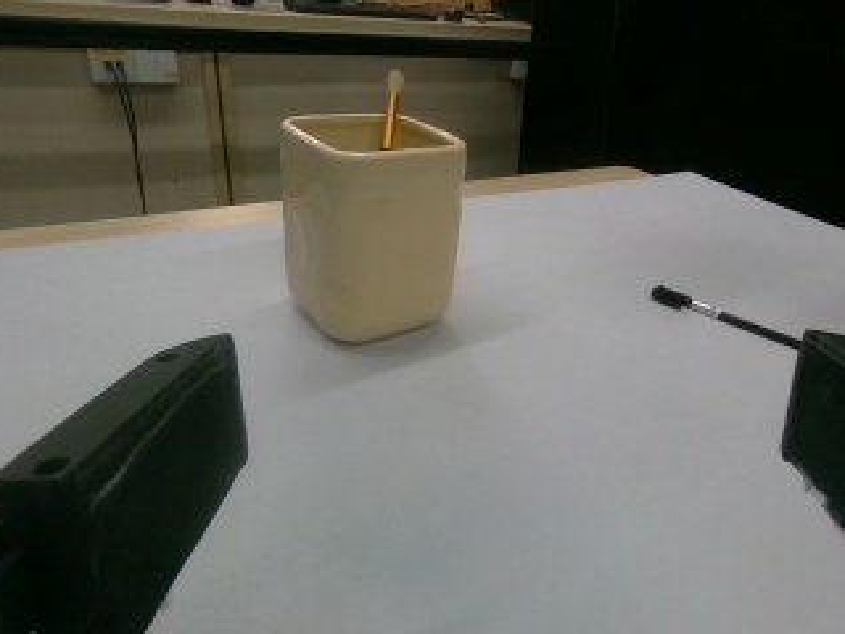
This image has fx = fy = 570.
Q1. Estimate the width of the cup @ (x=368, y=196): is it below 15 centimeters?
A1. yep

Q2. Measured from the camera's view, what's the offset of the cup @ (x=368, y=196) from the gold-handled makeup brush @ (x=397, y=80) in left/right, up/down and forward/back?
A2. left: 0.7 centimeters, then down: 8.3 centimeters, then back: 6.6 centimeters

